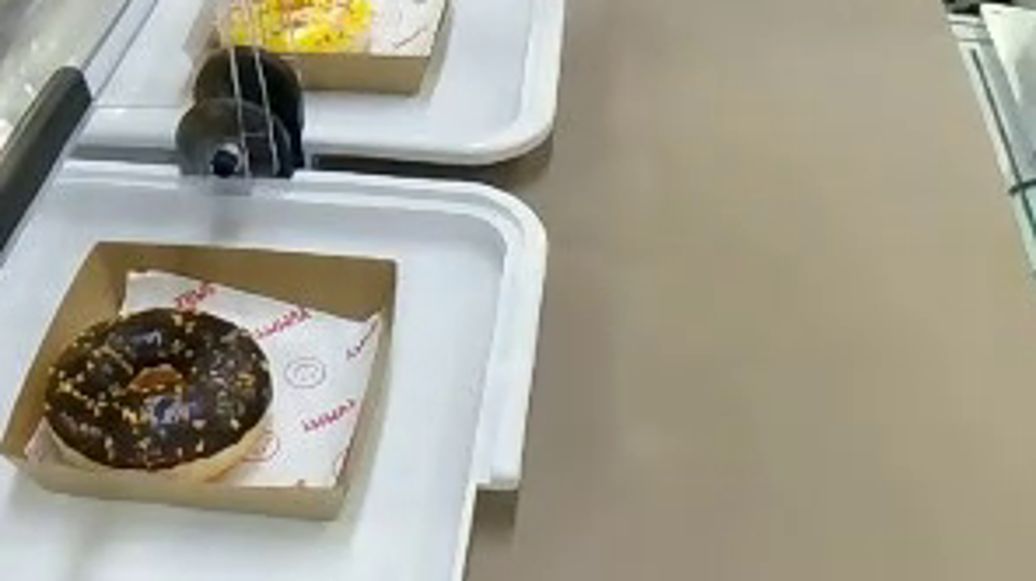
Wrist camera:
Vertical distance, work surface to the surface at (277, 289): 2 cm
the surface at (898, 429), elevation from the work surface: 0 cm
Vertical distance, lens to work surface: 40 cm
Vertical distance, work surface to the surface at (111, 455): 3 cm
